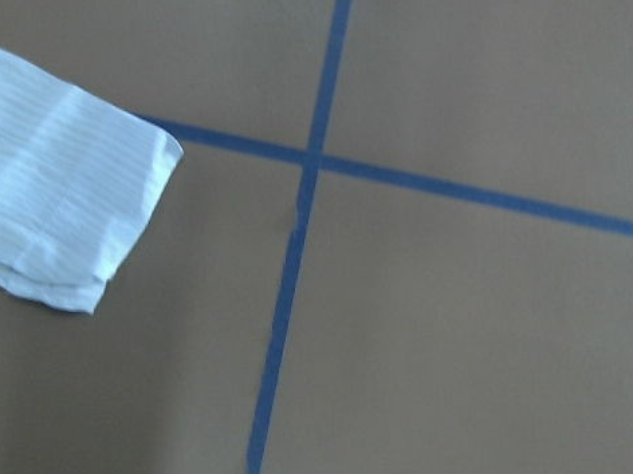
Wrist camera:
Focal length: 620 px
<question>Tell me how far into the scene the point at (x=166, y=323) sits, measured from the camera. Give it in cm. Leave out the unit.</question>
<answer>36.3</answer>
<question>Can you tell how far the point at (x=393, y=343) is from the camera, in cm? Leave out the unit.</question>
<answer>37.7</answer>
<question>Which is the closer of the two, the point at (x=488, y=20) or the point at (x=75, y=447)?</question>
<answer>point at (x=75, y=447)</answer>
